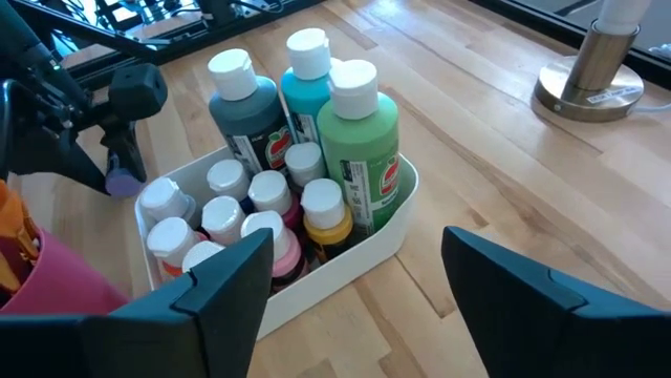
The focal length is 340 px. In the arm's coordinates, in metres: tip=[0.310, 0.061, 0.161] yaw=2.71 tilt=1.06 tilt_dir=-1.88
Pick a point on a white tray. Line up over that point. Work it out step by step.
White tray: at (322, 282)
Where the gripper would land: (401, 367)
Offset right in the picture ≈ -0.049 m
Offset up in the picture ≈ 0.052 m
Picture right, in the arm's axes = (cos(yaw), sin(yaw)) = (cos(2.71), sin(2.71)) = (-0.908, 0.418)
Picture up, in the arm's axes = (-sin(yaw), cos(yaw)) = (-0.418, -0.908)
Move = offset right · picture right + offset up · picture up = -0.049 · (-0.908, 0.418) + 0.052 · (-0.418, -0.908) = (0.023, -0.068) m
Goal = tip + move = (0.310, 0.061) + (0.023, -0.068) = (0.333, -0.007) m
Distance to move = √(0.023² + (-0.068)²) = 0.072 m
Lined up already (within 0.02 m)? 0.072 ≥ 0.02, so no
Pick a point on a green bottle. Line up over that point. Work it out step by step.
Green bottle: at (358, 117)
Where the gripper would land: (401, 367)
Offset right in the picture ≈ -0.003 m
Offset up in the picture ≈ 0.098 m
Picture right, in the arm's axes = (cos(yaw), sin(yaw)) = (cos(2.71), sin(2.71)) = (-0.908, 0.418)
Picture up, in the arm's axes = (-sin(yaw), cos(yaw)) = (-0.418, -0.908)
Move = offset right · picture right + offset up · picture up = -0.003 · (-0.908, 0.418) + 0.098 · (-0.418, -0.908) = (-0.038, -0.090) m
Goal = tip + move = (0.310, 0.061) + (-0.038, -0.090) = (0.272, -0.029) m
Distance to move = √((-0.038)² + (-0.090)²) = 0.098 m
Lined up already (within 0.02 m)? 0.098 ≥ 0.02, so no
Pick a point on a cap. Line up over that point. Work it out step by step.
Cap: at (229, 66)
Where the gripper would land: (401, 367)
Offset right in the picture ≈ -0.079 m
Offset up in the picture ≈ 0.139 m
Picture right, in the arm's axes = (cos(yaw), sin(yaw)) = (cos(2.71), sin(2.71)) = (-0.908, 0.418)
Picture up, in the arm's axes = (-sin(yaw), cos(yaw)) = (-0.418, -0.908)
Move = offset right · picture right + offset up · picture up = -0.079 · (-0.908, 0.418) + 0.139 · (-0.418, -0.908) = (0.014, -0.159) m
Goal = tip + move = (0.310, 0.061) + (0.014, -0.159) = (0.324, -0.098) m
Distance to move = √(0.014² + (-0.159)²) = 0.160 m
Lined up already (within 0.02 m)? 0.160 ≥ 0.02, so no
